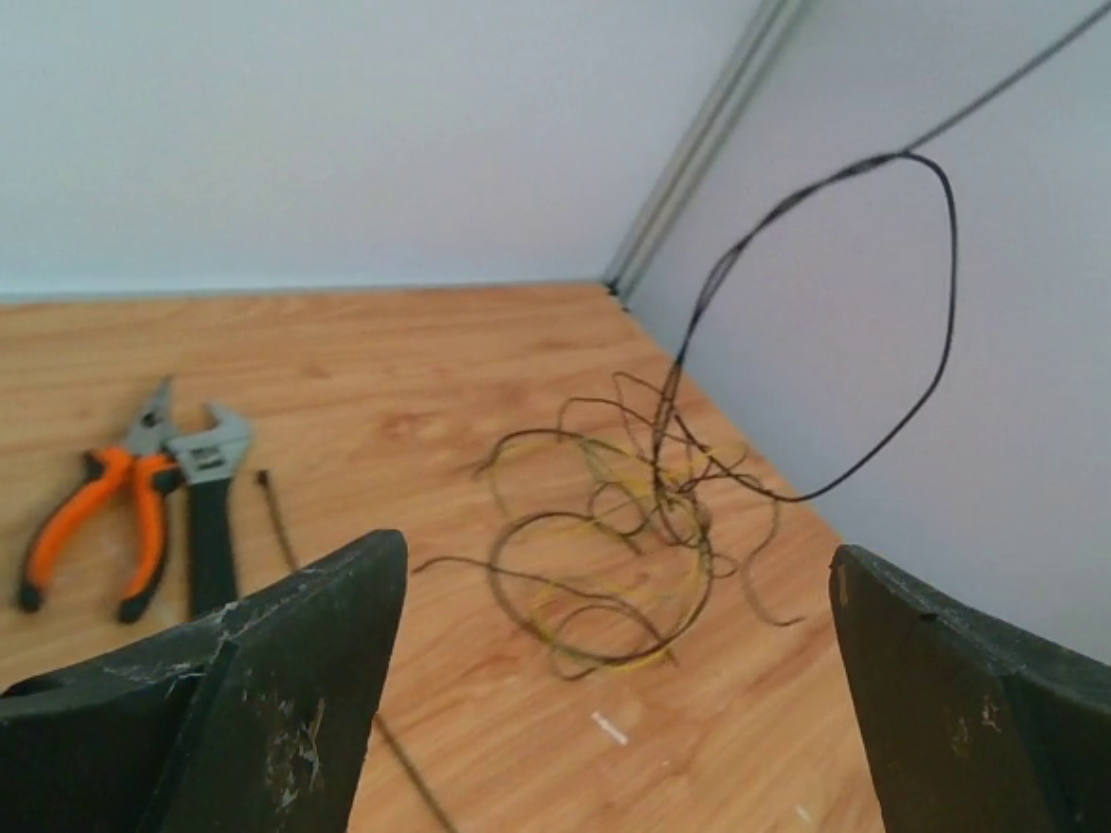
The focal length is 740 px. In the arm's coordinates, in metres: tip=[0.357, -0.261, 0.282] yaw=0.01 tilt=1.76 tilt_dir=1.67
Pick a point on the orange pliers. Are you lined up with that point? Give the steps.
Orange pliers: pixel (141, 463)
Spot straight below the gripper: below the picture
Gap right in the picture ≈ -0.172 m
Gap up in the picture ≈ 0.197 m
Picture right, in the arm's axes = (cos(yaw), sin(yaw)) = (cos(0.01), sin(0.01)) = (1.000, 0.010)
Picture up, in the arm's axes = (-sin(yaw), cos(yaw)) = (-0.010, 1.000)
Move = gap right × picture right + gap up × picture up = -0.172 × (1.000, 0.010) + 0.197 × (-0.010, 1.000) = (-0.174, 0.195) m
New position = tip + move = (0.357, -0.261) + (-0.174, 0.195) = (0.183, -0.066) m
Length of the move = √((-0.174)² + 0.195²) = 0.261 m
Lined up (within 0.02 m)? 0.261 ≥ 0.02, so no
